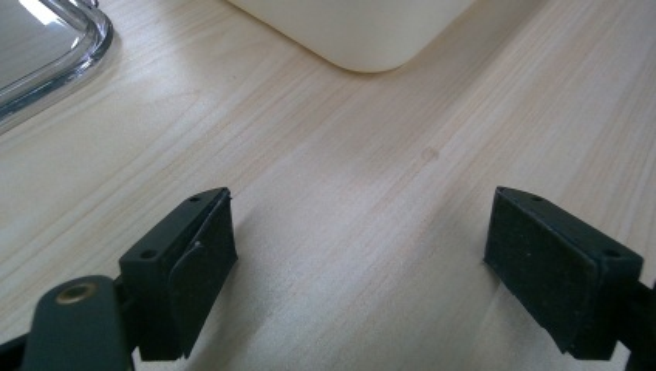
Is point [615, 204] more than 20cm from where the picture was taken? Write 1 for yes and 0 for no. 0
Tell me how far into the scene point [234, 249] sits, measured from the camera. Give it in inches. The depth is 4.0in.
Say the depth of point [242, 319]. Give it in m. About 0.095m from the camera.
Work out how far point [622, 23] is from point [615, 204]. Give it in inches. That's roughly 4.1in.
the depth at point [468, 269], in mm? Point [468, 269] sits about 102mm away.
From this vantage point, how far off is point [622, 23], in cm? Estimated at 15.9cm.
